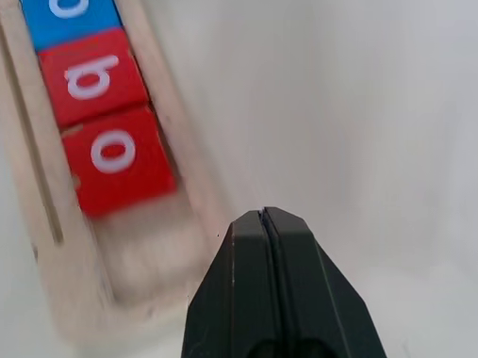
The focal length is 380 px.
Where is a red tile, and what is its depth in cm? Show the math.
Position in the image: (92, 78)
Edges: (48, 90), (135, 63)
Apparent size = sqrt((135 - 48)**2 + (90 - 63)**2) = 91 px
Actual size ~ 3.1 cm
Depth = focal length * actual size / apparent size = 380 * 3.1 / 91 = 12.9 cm
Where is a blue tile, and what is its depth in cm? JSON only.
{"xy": [67, 5], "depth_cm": 13.8}
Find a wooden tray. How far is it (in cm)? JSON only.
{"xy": [123, 271], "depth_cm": 12.2}
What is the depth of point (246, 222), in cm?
9.2
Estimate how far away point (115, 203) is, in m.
0.12
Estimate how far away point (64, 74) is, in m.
0.13
